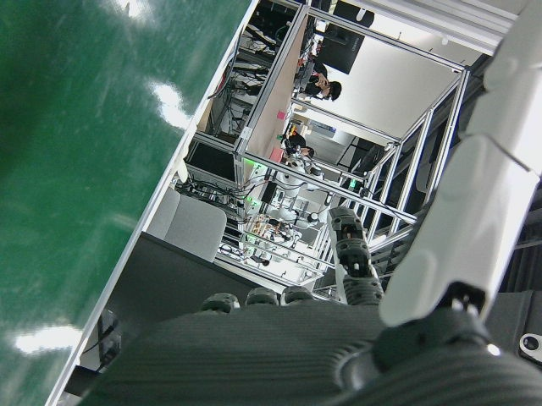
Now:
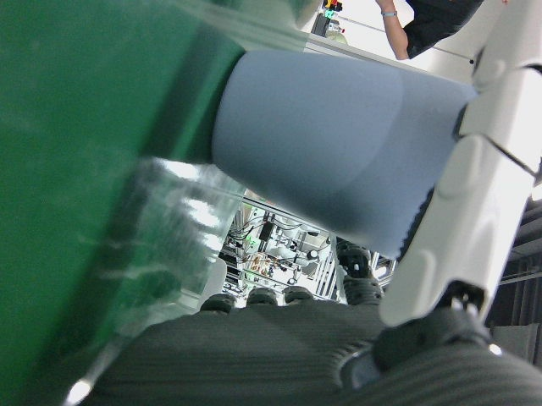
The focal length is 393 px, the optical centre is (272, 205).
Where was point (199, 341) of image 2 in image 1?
on the gripper
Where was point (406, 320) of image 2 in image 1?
on the gripper
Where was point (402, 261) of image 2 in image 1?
on the gripper
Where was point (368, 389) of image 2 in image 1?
on the gripper
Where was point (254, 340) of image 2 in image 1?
on the gripper
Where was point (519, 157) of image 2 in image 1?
moved
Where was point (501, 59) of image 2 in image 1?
moved
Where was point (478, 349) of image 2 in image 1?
on the gripper
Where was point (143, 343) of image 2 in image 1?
on the gripper
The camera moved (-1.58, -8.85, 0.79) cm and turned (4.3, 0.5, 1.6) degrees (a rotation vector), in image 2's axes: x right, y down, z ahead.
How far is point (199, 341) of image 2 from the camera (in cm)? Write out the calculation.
Same point in image 1: it moves with the camera, so can't triangulate
Depth by eye ≈ 8.5 cm
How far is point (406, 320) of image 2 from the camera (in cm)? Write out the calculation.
Same point in image 1: it moves with the camera, so can't triangulate
Depth by eye ≈ 7.3 cm
